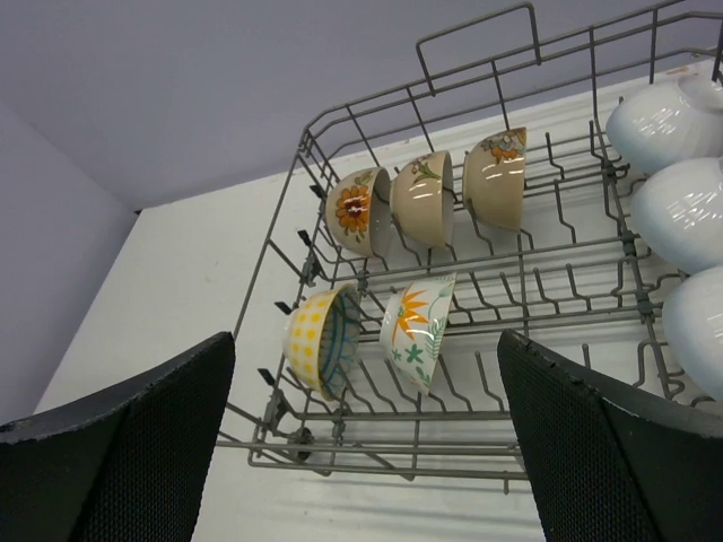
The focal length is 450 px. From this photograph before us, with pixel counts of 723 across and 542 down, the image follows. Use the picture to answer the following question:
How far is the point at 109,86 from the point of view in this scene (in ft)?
2.551

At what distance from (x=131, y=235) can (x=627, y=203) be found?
947 millimetres

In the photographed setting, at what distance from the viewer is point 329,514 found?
0.459m

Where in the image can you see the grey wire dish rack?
(373, 435)

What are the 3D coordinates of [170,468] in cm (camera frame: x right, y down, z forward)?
(-4.6, 4.4, 10.2)

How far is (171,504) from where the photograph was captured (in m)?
0.103

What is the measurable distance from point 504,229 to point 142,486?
442mm

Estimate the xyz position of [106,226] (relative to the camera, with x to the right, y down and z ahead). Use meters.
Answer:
(-0.594, -0.117, 0.992)

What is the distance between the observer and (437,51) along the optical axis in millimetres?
657

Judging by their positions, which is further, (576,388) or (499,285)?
(499,285)

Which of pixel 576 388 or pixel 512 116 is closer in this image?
pixel 576 388

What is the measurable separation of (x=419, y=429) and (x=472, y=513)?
0.094 m

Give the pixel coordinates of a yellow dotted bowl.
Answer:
[320, 339]

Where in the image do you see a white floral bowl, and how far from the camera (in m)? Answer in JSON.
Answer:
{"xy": [418, 330], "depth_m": 0.371}

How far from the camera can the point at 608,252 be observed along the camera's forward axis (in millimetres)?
483

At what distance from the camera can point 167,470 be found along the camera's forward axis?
0.101 m

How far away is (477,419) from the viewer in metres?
0.432

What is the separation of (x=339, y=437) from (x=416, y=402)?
0.296 ft

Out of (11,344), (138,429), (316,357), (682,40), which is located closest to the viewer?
(138,429)

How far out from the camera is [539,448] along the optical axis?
4.57 inches
